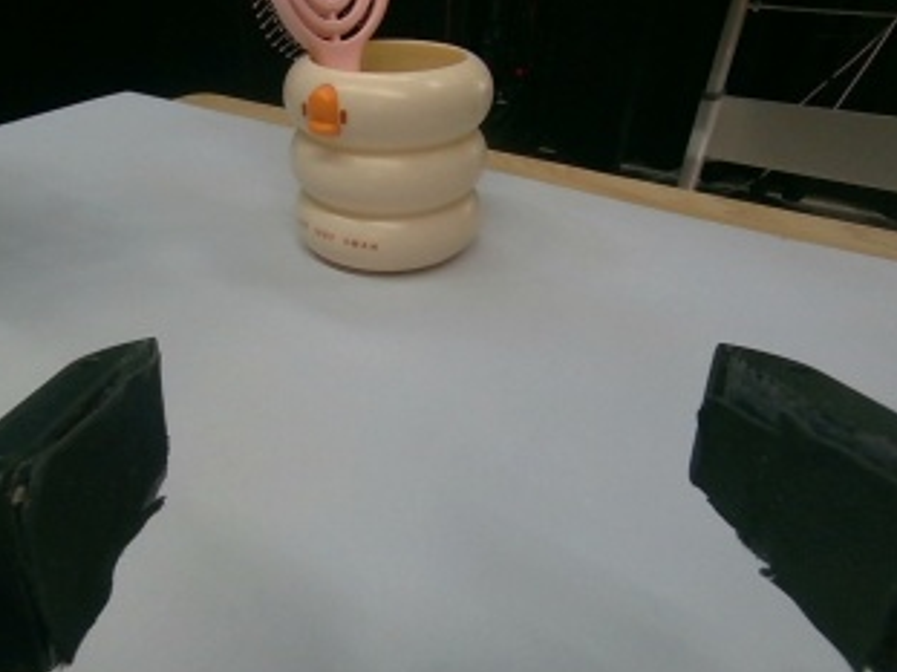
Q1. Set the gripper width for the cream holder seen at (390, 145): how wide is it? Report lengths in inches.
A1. About 3.7 inches.

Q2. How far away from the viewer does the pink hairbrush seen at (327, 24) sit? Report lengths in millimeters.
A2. It's roughly 283 millimeters from the lens.

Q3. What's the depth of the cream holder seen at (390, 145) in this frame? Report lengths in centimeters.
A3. I'd say 28.5 centimeters.

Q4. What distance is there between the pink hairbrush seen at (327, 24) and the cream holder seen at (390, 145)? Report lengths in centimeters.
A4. I get 6.2 centimeters.

